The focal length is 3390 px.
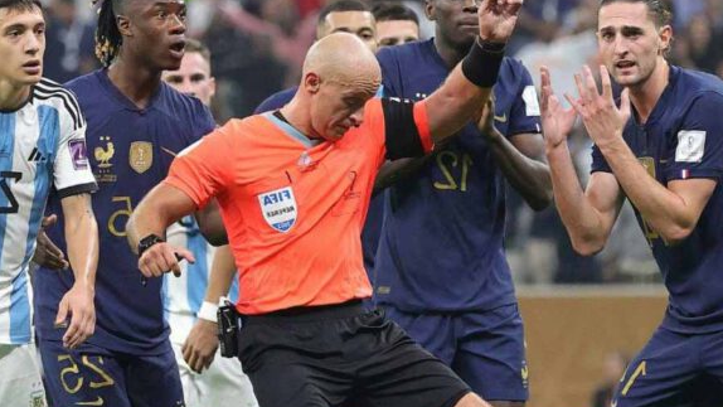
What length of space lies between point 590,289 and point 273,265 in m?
13.0

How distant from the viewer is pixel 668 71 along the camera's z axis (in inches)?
587

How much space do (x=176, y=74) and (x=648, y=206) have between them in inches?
236

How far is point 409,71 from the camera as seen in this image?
16171 mm

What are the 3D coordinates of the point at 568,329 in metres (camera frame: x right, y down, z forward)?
(1.59, 0.97, 26.07)

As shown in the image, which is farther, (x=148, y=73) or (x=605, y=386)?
(x=605, y=386)

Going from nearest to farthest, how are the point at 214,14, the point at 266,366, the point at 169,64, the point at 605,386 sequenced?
the point at 266,366 → the point at 169,64 → the point at 605,386 → the point at 214,14

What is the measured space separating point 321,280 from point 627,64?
6.94ft

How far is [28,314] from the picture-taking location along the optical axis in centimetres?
1531

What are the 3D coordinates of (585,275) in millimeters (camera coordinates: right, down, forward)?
(1745, 560, 26459)

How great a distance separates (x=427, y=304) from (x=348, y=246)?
254 cm

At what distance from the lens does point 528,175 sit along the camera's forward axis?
15.5 metres

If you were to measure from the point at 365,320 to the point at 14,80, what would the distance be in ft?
7.24

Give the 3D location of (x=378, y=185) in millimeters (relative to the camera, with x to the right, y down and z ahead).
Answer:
(77, -80, 15406)

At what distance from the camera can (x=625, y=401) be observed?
48.4 feet

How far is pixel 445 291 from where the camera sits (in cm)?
1594

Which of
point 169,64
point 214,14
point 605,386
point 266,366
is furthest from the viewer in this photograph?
point 214,14

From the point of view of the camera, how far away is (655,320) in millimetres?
25675

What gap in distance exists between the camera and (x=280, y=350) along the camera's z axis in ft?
43.3

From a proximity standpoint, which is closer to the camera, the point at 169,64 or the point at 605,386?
the point at 169,64

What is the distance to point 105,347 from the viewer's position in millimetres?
15342

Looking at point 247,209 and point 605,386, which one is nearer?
point 247,209

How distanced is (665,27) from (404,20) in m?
5.01
